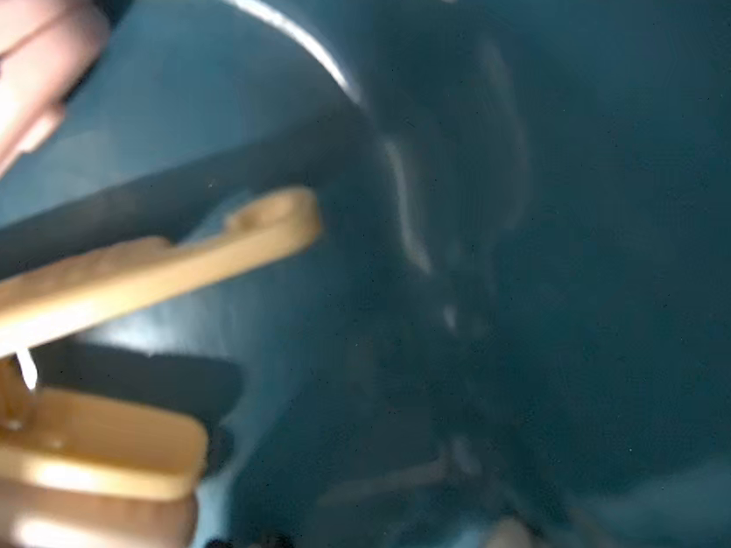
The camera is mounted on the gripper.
The point at (263,2) is at a depth of 71 mm.
The z-distance from the camera to the point at (371,79) is 78 mm.
Along the camera's viewing axis, the point at (139,196) is 78 mm out.
The depth of the point at (172,17) is 69 mm.
Going straight from the point at (172,17) to the point at (263,2) covers 12 mm.
The scene depth at the point at (249,171) is 79 mm.
The point at (249,171) and the point at (114,433) sit about 42 mm from each other.
